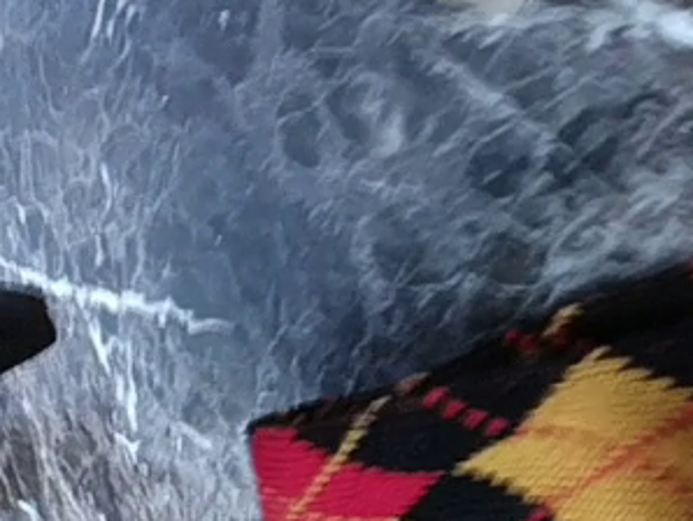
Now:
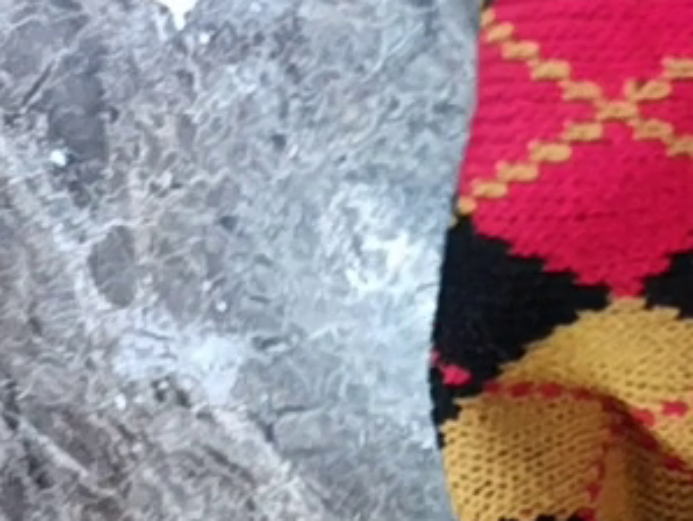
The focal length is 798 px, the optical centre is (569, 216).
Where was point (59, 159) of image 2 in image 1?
[102, 519]
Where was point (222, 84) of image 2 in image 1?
[157, 494]
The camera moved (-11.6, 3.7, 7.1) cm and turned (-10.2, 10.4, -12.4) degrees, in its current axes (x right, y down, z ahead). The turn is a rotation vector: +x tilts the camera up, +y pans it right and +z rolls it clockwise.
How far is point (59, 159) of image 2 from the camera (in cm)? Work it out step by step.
Same point in image 1: (102, 519)
Lens distortion: too large to triangulate
Depth by eye ≈ 14.2 cm
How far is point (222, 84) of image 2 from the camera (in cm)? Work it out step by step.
Same point in image 1: (157, 494)
Lens distortion: too large to triangulate
Depth by eye ≈ 12.1 cm
